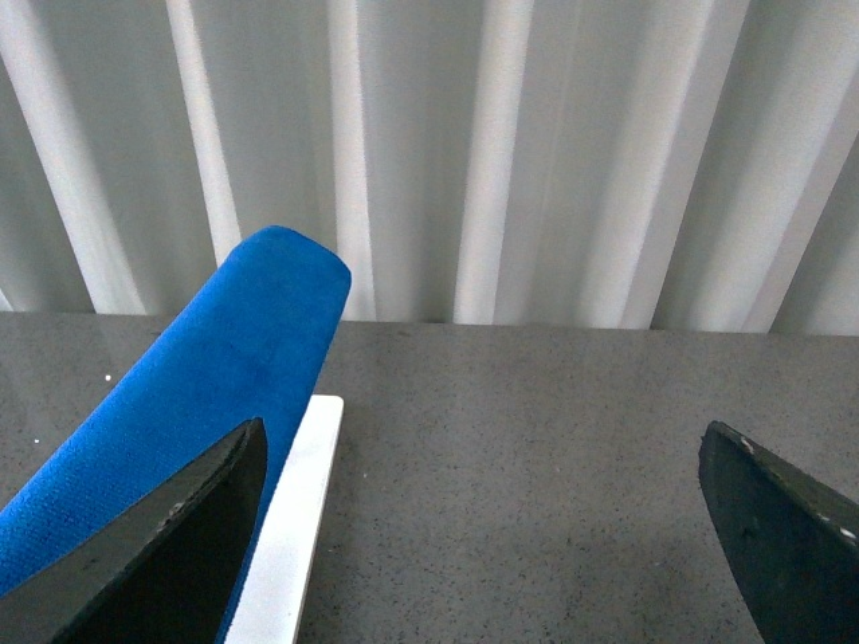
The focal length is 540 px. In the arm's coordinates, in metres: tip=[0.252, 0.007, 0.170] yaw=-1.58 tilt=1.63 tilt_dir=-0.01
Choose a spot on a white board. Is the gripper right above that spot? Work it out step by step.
White board: at (302, 522)
Spot straight below the gripper: below the image
Offset right in the image ≈ -0.096 m
Offset up in the image ≈ 0.211 m
Image right, in the arm's axes = (cos(yaw), sin(yaw)) = (cos(-1.58), sin(-1.58)) = (-0.009, -1.000)
Image up, in the arm's axes = (-sin(yaw), cos(yaw)) = (1.000, -0.009)
Move = offset right × image right + offset up × image up = -0.096 × (-0.009, -1.000) + 0.211 × (1.000, -0.009) = (0.212, 0.094) m
Goal = tip + move = (0.252, 0.007) + (0.212, 0.094) = (0.464, 0.101) m
Length of the move = √(0.212² + 0.094²) = 0.232 m
Lined up (within 0.02 m)? 0.232 ≥ 0.02, so no
